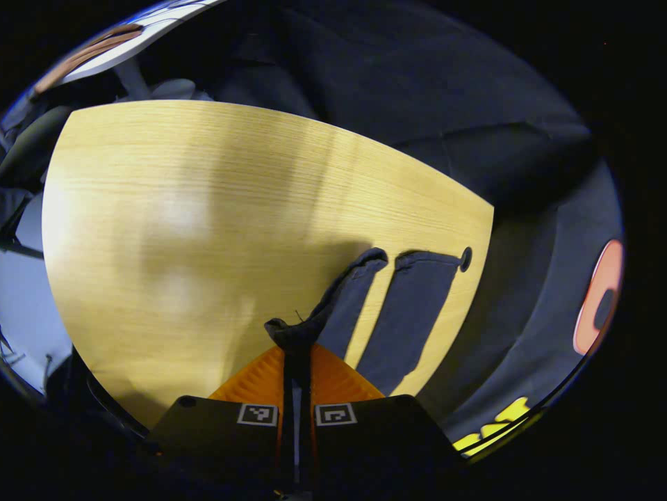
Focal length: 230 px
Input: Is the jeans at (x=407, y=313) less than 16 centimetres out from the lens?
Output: No
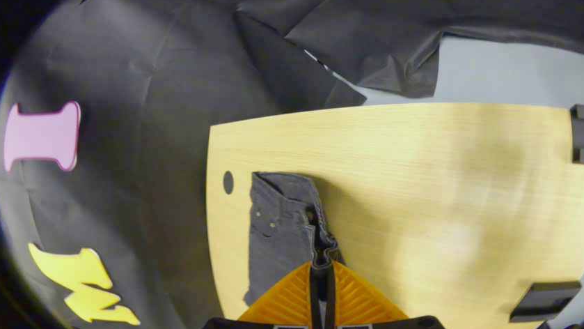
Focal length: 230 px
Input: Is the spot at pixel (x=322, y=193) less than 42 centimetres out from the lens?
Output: Yes
